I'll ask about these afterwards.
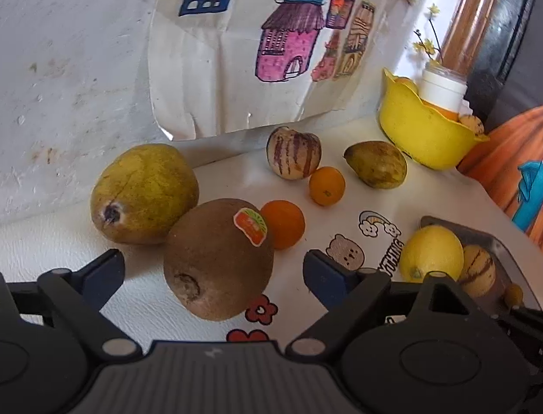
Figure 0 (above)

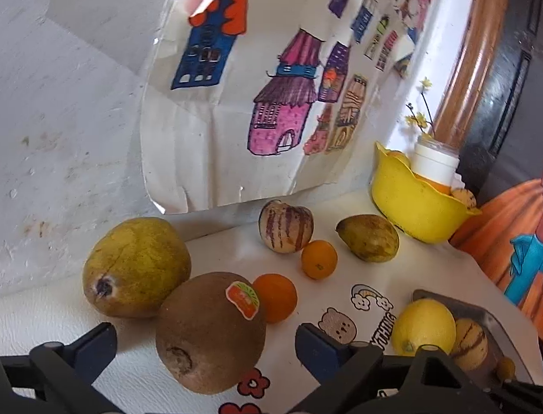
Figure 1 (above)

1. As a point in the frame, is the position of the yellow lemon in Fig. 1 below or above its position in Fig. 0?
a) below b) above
a
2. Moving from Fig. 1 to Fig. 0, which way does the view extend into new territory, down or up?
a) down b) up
a
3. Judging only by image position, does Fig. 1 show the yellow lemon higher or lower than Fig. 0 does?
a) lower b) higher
a
